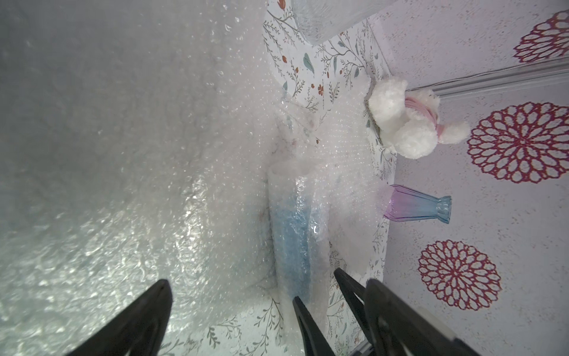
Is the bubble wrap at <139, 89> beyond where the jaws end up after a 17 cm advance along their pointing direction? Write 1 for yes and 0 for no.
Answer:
0
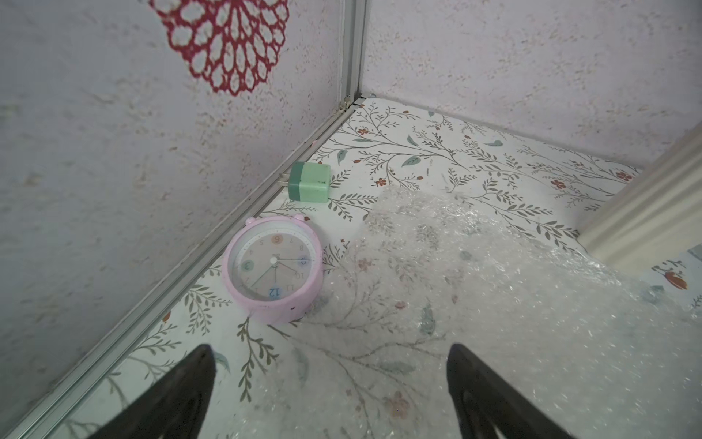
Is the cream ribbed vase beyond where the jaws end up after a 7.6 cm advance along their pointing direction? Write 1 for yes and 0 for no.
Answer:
1
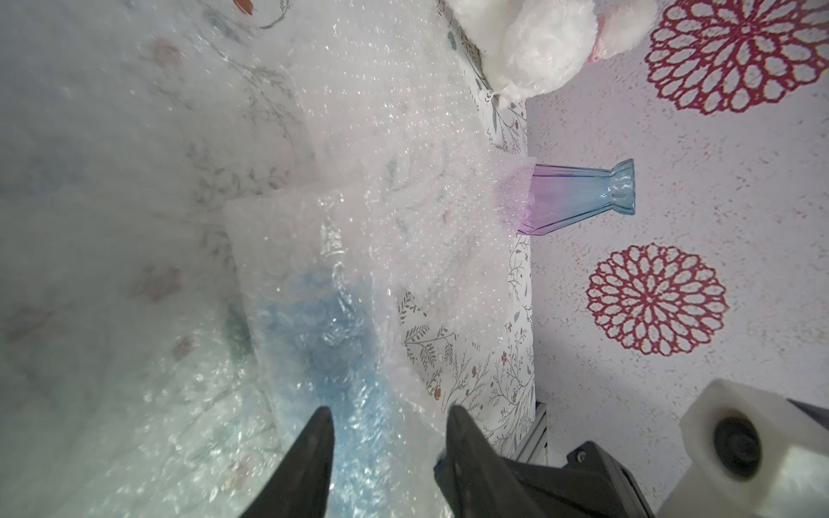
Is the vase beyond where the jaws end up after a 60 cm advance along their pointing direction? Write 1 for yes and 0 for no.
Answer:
0
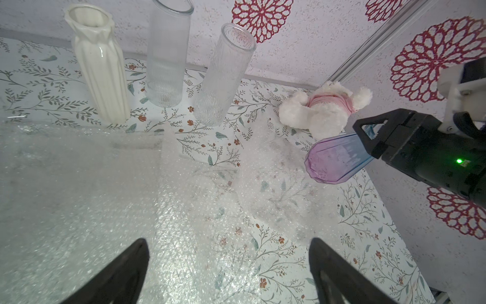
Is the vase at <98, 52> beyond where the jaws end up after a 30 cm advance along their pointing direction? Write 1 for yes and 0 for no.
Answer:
0
